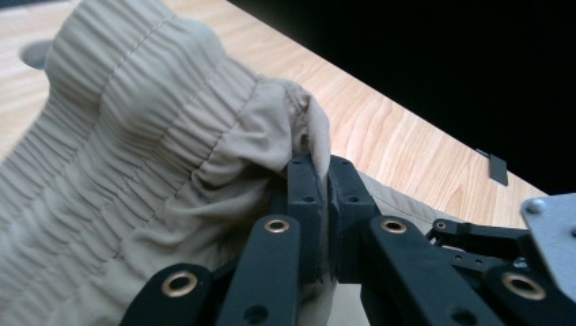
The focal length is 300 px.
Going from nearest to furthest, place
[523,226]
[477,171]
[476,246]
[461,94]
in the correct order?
[476,246] → [523,226] → [477,171] → [461,94]

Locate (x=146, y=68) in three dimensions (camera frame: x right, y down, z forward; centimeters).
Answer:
(-4.7, -3.1, 9.7)

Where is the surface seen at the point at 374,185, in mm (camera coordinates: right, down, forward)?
(78, 20, 266)

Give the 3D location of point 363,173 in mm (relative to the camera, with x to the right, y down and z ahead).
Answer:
(70, 9, 273)

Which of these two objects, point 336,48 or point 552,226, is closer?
point 552,226

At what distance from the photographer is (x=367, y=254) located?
76 mm

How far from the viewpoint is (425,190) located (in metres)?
0.296

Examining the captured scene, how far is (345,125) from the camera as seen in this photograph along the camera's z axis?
0.327m

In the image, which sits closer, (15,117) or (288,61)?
(15,117)

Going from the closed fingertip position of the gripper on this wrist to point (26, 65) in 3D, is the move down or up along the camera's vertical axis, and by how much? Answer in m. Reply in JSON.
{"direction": "up", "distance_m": 0.094}

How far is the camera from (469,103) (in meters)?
0.447

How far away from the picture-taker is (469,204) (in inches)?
11.81

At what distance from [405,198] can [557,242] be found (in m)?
0.151

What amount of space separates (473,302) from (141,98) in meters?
0.103

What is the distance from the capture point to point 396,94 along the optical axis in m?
0.483

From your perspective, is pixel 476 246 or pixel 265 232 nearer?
pixel 265 232

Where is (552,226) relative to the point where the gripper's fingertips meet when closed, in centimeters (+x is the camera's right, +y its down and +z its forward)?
(9.4, 1.7, 0.2)

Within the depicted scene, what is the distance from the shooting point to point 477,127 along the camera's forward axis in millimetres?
457

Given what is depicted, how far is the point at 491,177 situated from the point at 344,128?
0.600ft

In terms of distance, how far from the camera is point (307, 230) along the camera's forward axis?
80 mm

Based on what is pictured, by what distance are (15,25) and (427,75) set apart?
51.2 centimetres

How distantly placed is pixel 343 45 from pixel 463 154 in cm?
26.4

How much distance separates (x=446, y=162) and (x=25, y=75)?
0.421 meters

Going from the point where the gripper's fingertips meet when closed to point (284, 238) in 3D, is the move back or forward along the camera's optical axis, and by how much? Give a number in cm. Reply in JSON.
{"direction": "back", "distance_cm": 4.6}

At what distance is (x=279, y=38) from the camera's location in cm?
41.0

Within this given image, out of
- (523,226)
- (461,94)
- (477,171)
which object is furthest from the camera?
(461,94)

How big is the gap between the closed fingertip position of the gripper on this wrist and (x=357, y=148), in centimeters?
20.6
